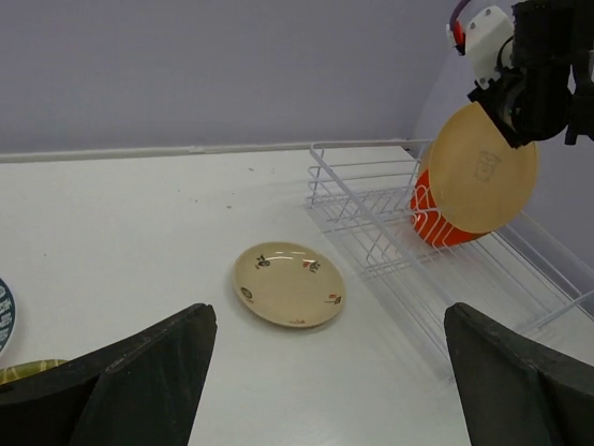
Query: Is the cream bird plate at 290,284 within a radius of 1000 mm around the gripper fingertips?
Result: Yes.
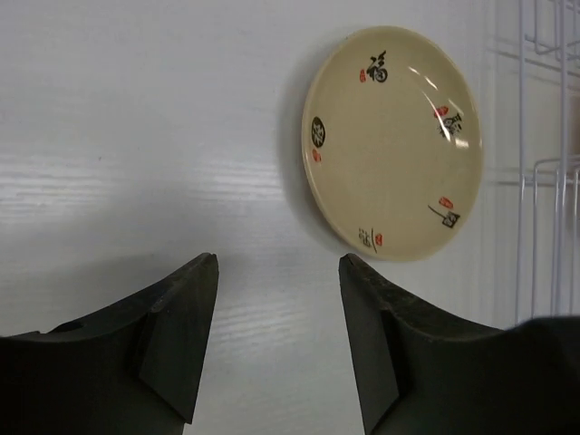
Query: Is the dish rack at 548,44 within a radius of 600 mm around the gripper fingertips?
Result: Yes.
